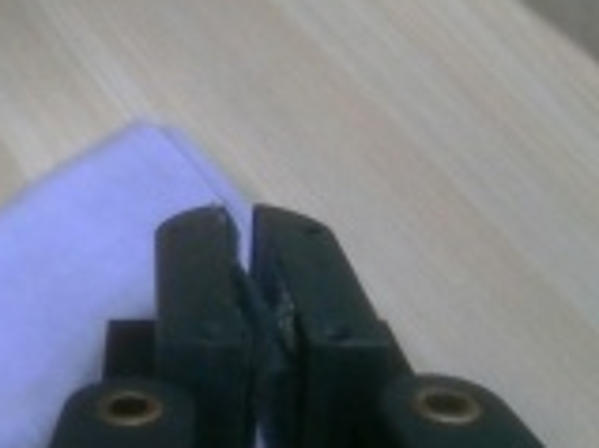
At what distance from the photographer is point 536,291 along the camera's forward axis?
0.604ft

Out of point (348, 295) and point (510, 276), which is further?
point (510, 276)

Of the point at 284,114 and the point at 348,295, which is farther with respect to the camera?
the point at 284,114

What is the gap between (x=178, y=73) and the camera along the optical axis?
0.20 metres

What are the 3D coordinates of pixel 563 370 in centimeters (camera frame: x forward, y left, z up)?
(17.6, -5.2, -3.0)

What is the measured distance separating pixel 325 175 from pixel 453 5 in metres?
0.06

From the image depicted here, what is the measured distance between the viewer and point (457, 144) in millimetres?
200

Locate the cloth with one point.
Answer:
(5, 333)

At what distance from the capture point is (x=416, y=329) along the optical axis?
0.581ft

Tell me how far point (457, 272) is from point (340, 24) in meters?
0.07

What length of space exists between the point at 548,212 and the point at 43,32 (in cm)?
13.0

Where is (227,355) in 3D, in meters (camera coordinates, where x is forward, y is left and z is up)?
(0.068, 0.006, -0.011)

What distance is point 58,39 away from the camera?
20.6 cm

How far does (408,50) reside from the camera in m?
0.21

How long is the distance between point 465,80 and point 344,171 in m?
0.04

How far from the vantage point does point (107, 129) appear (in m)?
0.19

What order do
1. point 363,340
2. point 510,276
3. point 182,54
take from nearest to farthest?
point 363,340, point 510,276, point 182,54

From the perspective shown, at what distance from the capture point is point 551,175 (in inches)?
7.81
